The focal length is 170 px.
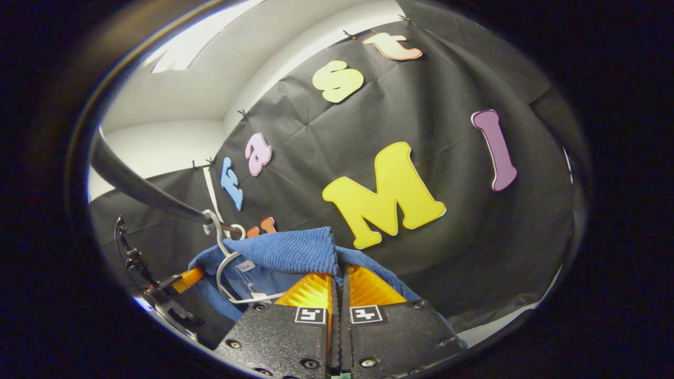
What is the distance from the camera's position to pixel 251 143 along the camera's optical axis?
0.823 meters

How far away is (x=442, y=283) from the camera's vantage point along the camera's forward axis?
0.458 m

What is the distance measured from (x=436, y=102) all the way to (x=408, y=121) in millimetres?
141

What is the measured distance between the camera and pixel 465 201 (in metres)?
0.420

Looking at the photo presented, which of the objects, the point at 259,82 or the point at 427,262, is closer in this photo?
the point at 427,262

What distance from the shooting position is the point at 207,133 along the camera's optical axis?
140.7cm

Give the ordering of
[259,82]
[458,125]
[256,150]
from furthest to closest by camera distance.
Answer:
[259,82] → [256,150] → [458,125]

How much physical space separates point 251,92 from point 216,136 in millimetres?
695

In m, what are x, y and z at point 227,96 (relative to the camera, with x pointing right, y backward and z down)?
(-1.289, -1.339, -1.283)

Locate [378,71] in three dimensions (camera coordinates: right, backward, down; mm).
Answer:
(163, -498, -555)

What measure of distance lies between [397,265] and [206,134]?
220.7 centimetres

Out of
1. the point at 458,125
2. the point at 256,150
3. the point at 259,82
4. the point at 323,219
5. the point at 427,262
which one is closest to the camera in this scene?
the point at 458,125

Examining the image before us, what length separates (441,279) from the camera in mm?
458

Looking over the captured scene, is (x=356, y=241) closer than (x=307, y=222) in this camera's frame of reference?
Yes

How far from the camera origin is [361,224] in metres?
0.568

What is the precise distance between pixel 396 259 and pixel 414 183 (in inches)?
11.77

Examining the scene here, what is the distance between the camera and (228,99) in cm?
138.7

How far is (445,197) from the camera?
44.8 cm

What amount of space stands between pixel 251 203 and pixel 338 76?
0.856 meters

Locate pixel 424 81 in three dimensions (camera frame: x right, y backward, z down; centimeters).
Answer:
(31.1, -42.2, -45.7)

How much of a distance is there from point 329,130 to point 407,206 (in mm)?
425

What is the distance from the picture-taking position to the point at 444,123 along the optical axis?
0.427m

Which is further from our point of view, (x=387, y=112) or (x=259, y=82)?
(x=259, y=82)
